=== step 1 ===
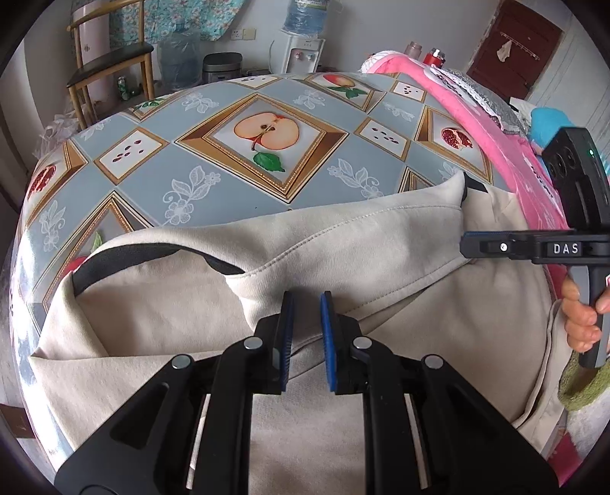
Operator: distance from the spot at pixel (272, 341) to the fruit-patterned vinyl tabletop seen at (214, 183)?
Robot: 13.9 centimeters
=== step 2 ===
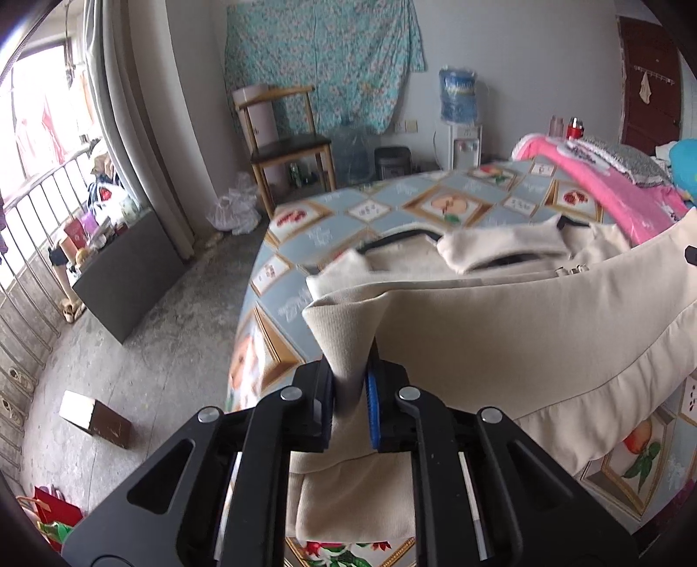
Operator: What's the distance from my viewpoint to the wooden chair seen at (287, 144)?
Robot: 126.0 centimeters
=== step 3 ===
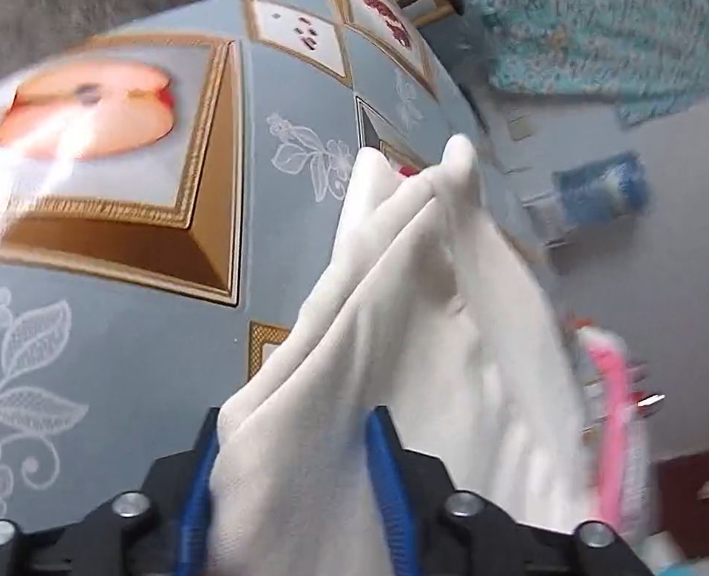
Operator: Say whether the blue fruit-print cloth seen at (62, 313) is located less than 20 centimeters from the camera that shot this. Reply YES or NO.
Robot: YES
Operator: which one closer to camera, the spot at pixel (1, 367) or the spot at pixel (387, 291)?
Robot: the spot at pixel (1, 367)
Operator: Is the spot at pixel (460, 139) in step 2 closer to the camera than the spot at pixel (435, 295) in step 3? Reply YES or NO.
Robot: NO
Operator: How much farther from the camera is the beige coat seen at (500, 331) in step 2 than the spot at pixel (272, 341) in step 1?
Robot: 5.8 centimeters
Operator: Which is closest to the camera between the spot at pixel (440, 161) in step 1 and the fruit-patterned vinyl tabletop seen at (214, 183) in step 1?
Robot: the fruit-patterned vinyl tabletop seen at (214, 183) in step 1
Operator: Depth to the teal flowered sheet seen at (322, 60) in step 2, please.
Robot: 134.9 centimeters
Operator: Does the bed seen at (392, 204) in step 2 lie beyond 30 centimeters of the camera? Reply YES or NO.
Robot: YES
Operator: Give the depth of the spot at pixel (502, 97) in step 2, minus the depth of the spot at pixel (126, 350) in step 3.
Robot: 135.2 centimeters
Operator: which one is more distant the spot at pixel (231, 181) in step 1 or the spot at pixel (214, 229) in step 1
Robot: the spot at pixel (231, 181) in step 1
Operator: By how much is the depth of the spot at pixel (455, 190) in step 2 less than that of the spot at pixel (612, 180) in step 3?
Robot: 107.6 centimeters
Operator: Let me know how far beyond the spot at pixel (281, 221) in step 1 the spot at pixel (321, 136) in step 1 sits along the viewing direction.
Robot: 11.3 centimeters
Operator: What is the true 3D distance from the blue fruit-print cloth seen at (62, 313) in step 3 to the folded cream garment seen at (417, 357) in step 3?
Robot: 12.2 centimeters
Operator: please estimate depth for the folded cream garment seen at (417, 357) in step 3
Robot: 16.8 centimeters
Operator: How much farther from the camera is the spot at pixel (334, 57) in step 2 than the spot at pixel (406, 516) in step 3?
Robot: 125.9 centimeters
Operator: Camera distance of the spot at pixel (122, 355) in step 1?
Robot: 9.3 centimeters
